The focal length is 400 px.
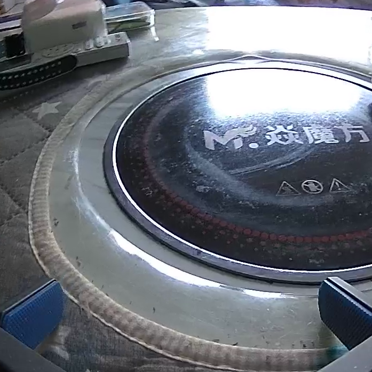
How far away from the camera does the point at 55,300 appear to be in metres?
0.129

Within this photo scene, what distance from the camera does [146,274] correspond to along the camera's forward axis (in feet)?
0.554

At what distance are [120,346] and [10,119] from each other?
0.218m

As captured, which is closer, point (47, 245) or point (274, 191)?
point (47, 245)

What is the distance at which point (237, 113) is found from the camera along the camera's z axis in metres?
0.278

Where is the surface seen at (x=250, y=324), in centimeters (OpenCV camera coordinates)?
(2.5, 5.4, 14.7)

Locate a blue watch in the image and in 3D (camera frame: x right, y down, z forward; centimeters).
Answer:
(13, 70), at (-15.4, -10.3, 31.8)

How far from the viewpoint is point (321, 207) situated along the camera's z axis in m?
0.198

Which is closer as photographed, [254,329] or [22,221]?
[254,329]

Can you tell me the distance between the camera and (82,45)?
14.29 inches

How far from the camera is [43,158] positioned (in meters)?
0.242

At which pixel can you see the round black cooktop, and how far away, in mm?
(258, 175), 222 mm

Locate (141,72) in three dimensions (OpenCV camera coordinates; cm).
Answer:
(-4.0, -10.0, 33.9)

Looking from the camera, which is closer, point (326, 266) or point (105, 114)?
point (326, 266)

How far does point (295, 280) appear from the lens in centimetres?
16.3

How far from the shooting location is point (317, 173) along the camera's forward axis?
22.0 cm

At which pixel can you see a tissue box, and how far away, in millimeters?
[64, 17], 360 millimeters

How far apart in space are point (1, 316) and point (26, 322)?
0.042 ft

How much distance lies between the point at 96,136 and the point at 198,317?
154mm

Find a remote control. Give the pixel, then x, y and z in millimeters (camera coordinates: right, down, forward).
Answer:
(82, 54), at (-96, -123, 347)

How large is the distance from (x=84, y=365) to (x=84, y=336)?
0.013 m
